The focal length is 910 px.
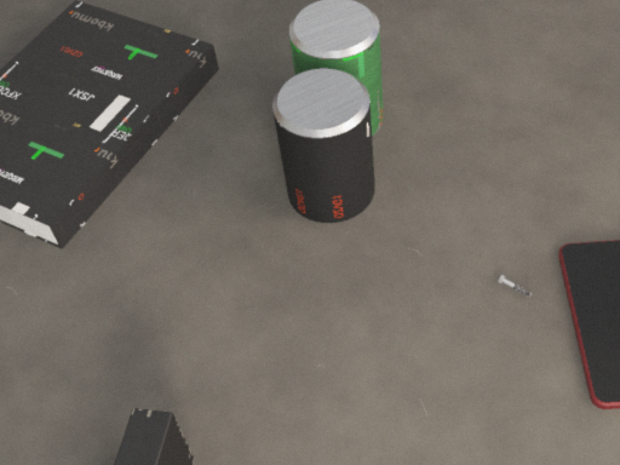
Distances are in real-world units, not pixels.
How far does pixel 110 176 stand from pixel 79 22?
19.7 cm

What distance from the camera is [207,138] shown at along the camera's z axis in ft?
2.708

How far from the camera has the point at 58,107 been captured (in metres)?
0.824

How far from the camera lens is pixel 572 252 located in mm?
700

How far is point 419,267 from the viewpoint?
0.716m

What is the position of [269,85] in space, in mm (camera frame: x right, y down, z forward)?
(-38, -139, 862)

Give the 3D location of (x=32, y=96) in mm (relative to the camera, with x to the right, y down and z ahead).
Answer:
(-250, -123, 836)

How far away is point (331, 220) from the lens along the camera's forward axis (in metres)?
0.743

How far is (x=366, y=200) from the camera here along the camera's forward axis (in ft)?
2.444

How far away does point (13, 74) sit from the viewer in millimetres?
856

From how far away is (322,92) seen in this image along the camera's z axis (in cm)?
69.0

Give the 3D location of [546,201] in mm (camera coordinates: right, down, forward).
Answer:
(197, -26, 744)

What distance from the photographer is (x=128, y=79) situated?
0.838 m
